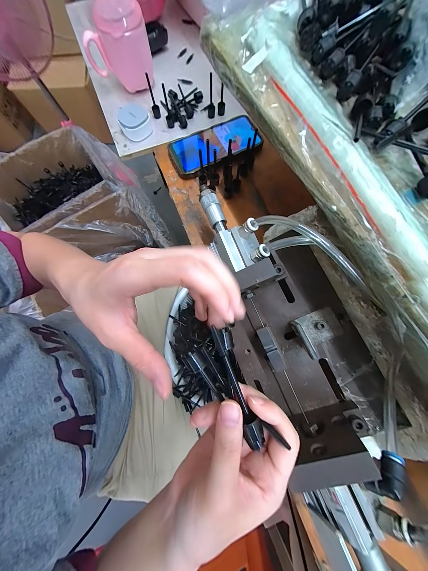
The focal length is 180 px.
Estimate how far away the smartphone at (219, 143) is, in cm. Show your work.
Opposite edges: (172, 164), (255, 131)
True span parallel to the image plane ≈ 16.2 cm
Apparent span = sqrt((255 - 172)^2 + (164 - 131)^2) = 89 px
Distance from the camera = focal length * true span / apparent span = 180 * 16.2 / 89 = 32.8 cm
